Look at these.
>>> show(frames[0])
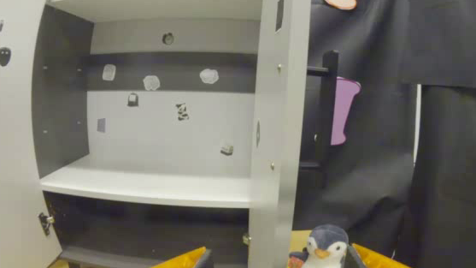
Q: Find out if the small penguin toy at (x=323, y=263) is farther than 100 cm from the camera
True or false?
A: false
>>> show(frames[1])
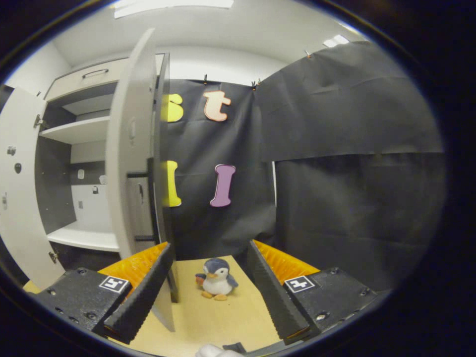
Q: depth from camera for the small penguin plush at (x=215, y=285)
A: ~46.9 cm
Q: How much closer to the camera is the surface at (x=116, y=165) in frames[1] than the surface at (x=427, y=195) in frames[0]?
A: 63.2 cm
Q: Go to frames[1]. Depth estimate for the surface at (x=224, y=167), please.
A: ~93.7 cm
